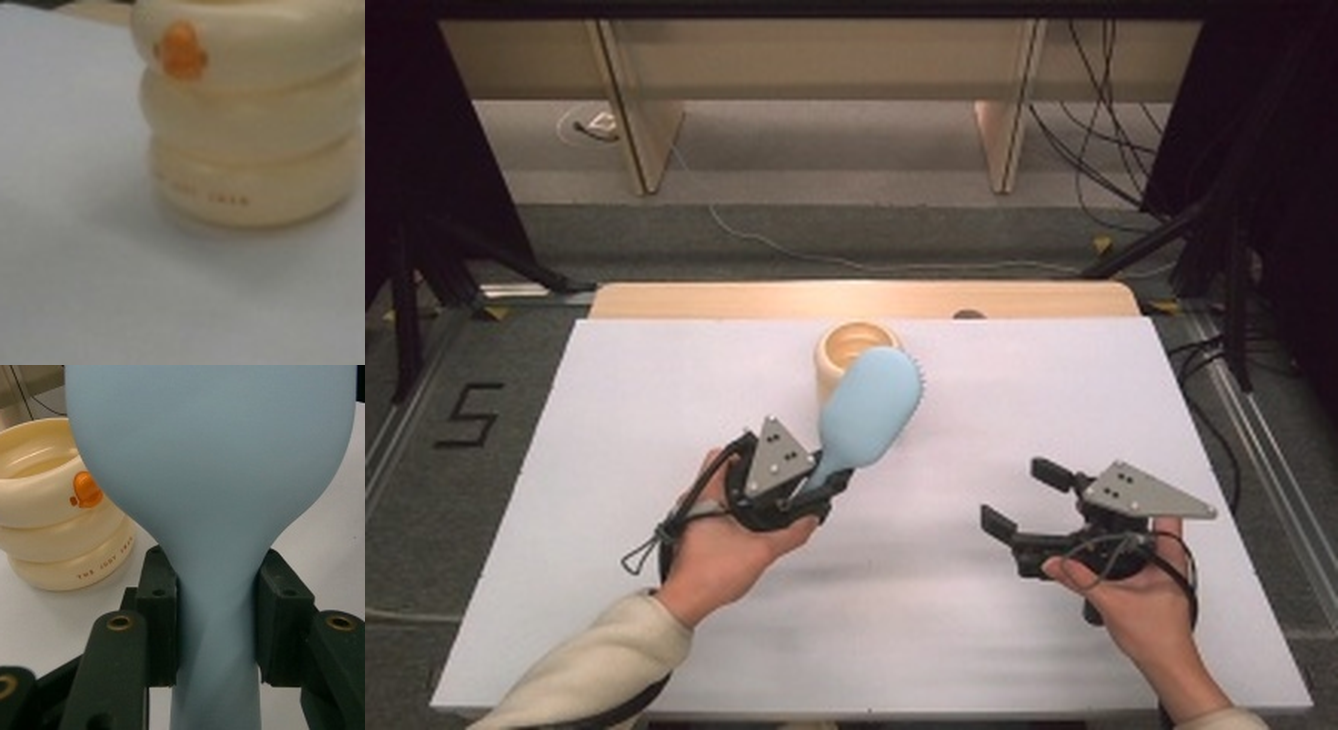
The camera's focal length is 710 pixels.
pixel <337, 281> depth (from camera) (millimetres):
289
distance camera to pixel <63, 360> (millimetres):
259
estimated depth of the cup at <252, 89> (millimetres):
288
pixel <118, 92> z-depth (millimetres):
474
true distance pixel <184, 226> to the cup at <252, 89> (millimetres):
77
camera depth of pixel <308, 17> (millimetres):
280
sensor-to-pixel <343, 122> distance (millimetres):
308
